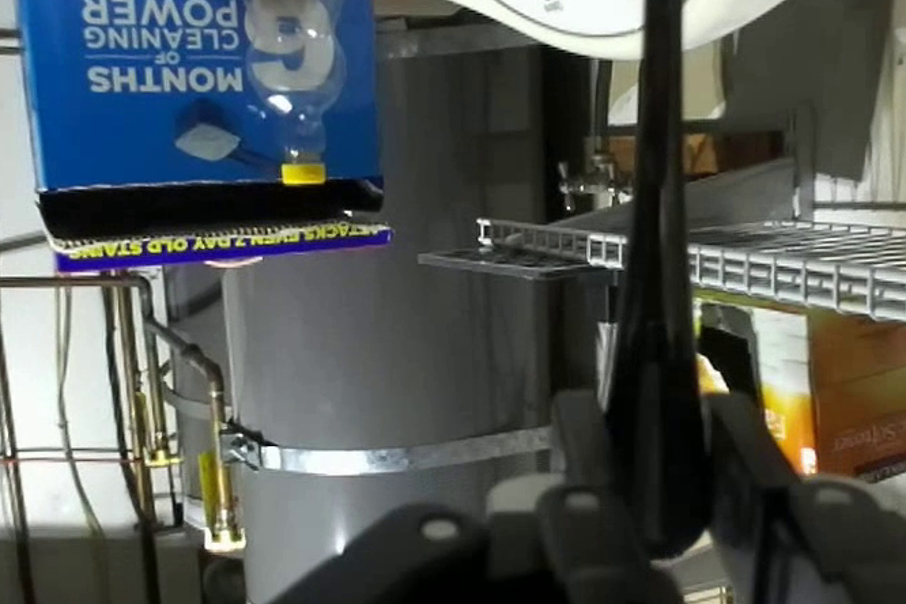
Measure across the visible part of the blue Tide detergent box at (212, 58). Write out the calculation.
Actual size ≈ 29.1 cm
Edge pixels: (26, 71), (374, 48)
Size in pixels = √((374 - 26)² + (71 - 48)²) = 349 px
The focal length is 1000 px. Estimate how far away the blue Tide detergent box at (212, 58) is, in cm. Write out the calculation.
Depth = focal length × actual size / size in pixels = 1000 × 29.1 / 349 = 83.4 cm
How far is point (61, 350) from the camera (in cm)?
229.4
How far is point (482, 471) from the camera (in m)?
1.395
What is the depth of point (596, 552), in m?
0.113
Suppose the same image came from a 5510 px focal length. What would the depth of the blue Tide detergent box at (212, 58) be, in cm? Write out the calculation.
Depth = focal length × actual size / size in pixels = 5510 × 29.1 / 349 = 459.4 cm
